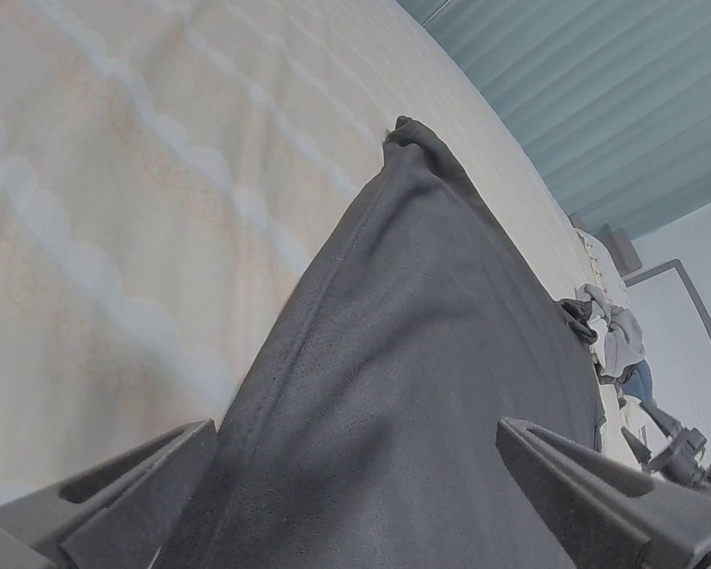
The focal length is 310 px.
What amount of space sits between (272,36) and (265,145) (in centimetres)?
14.9

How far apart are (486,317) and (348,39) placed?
1.230 ft

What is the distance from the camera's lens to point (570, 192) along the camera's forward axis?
58.40 inches

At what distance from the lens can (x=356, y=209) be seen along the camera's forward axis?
0.190 metres

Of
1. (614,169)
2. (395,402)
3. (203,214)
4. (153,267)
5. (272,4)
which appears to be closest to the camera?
(153,267)

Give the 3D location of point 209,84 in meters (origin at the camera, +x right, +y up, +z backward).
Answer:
(-0.089, 0.121, -0.154)

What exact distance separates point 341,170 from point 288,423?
6.51 inches

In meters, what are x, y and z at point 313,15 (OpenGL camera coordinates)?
(-0.052, 0.333, -0.300)

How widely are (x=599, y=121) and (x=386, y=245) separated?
5.618 feet

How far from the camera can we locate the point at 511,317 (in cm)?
29.6

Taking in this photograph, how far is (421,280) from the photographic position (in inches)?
8.08

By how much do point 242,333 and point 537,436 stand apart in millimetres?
112

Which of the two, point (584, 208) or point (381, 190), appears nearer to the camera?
point (381, 190)

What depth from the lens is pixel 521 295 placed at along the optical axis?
0.341 meters

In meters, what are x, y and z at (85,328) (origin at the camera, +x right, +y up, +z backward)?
(-0.090, -0.015, -0.081)

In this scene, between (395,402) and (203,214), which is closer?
(203,214)

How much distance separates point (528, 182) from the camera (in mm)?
786

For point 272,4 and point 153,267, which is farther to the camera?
point 272,4

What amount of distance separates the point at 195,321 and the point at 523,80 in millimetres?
1674

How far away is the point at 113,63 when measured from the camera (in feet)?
0.370

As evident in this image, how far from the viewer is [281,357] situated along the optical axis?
12.3 cm

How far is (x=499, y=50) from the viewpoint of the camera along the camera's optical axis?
1.105 meters

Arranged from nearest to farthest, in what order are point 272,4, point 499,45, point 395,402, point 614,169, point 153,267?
point 153,267 < point 395,402 < point 272,4 < point 499,45 < point 614,169
